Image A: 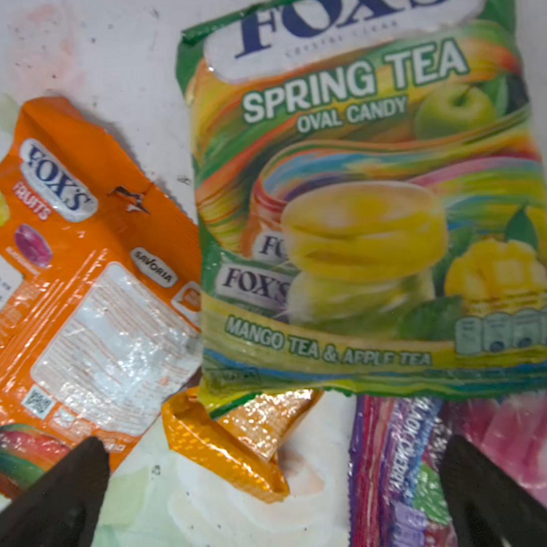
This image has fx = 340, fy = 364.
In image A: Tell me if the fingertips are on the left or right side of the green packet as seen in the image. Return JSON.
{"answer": "left"}
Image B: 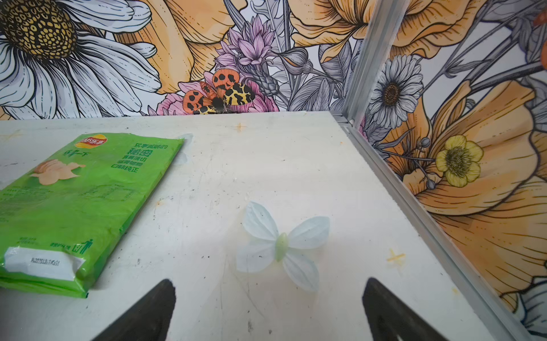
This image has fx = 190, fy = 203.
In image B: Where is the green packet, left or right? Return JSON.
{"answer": "left"}
